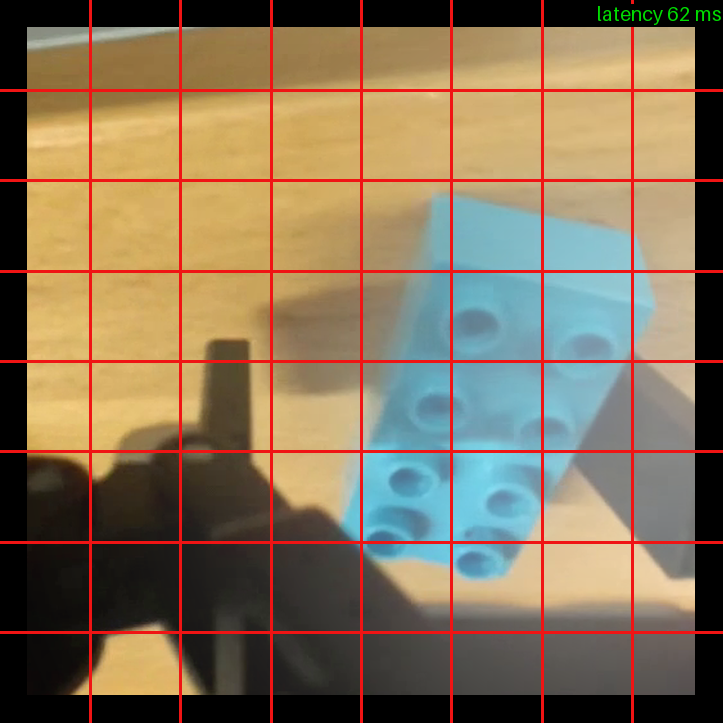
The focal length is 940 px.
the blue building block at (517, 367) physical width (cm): 3.4
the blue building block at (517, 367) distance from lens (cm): 14.7
